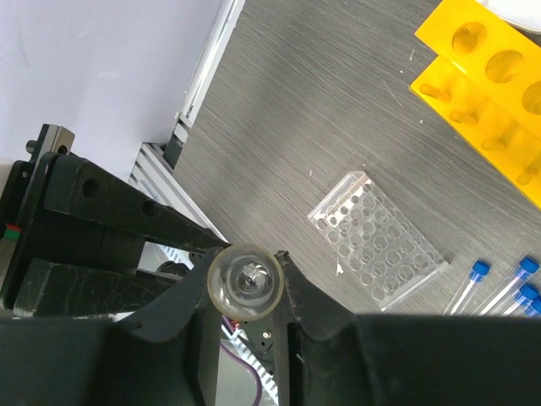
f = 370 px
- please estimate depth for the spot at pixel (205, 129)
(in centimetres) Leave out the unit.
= 56.4
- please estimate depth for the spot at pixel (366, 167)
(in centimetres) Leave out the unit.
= 41.3
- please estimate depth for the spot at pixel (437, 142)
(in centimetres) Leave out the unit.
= 36.6
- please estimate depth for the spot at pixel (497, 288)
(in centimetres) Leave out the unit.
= 34.3
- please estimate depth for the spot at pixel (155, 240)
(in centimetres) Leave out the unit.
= 17.3
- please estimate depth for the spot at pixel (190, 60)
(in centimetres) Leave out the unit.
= 60.2
